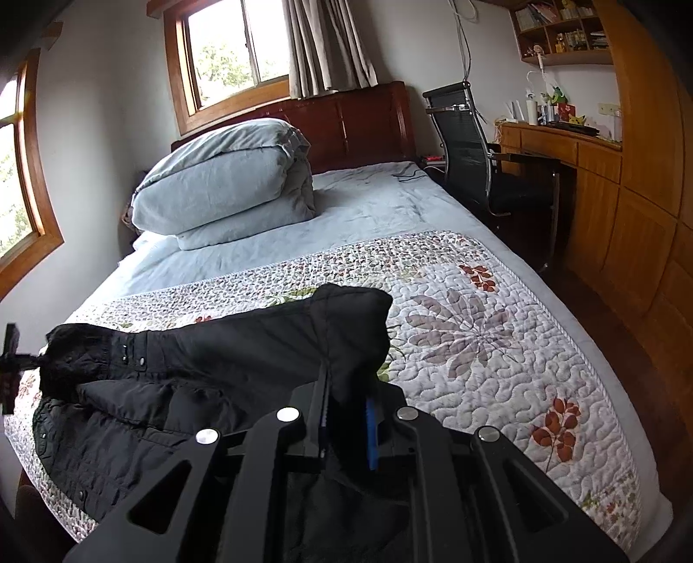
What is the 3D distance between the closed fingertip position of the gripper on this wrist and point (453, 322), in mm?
271

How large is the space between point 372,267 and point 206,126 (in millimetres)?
1877

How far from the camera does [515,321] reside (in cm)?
33.0

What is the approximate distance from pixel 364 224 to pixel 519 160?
0.704m

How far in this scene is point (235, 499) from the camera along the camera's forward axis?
0.042 metres

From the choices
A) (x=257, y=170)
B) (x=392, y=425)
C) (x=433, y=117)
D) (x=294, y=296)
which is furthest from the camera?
(x=433, y=117)

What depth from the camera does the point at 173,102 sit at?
132.2 centimetres

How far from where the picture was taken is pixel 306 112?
1.426m

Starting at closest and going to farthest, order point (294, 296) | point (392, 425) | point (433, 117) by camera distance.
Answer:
point (392, 425) → point (294, 296) → point (433, 117)

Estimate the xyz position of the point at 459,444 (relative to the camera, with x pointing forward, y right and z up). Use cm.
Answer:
(6.7, 3.5, -4.6)

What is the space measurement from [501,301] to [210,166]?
960mm

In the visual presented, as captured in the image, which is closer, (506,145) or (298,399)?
(298,399)

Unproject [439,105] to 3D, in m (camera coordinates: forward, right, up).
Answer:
(0.927, 0.420, 0.858)

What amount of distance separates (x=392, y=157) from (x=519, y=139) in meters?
0.925

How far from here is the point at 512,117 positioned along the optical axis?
4.643 ft

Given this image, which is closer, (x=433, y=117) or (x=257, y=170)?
(x=257, y=170)

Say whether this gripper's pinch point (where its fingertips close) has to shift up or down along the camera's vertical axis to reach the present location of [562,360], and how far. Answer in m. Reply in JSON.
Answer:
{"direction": "down", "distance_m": 0.049}

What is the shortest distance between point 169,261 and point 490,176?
131.9cm

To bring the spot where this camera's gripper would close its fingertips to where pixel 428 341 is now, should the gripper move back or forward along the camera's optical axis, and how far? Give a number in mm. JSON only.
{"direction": "forward", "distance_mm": 209}

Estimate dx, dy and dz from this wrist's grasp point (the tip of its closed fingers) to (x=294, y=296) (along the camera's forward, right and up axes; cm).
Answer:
(37.7, -10.1, 3.2)

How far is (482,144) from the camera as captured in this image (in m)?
0.801

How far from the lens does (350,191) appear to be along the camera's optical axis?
1.065 meters

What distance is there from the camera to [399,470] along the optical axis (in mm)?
64

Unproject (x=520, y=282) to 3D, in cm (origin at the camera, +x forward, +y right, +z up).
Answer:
(40.1, 31.0, 2.2)

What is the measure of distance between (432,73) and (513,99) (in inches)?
27.56

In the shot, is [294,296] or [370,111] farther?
[370,111]

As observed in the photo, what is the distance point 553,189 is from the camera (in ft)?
2.834
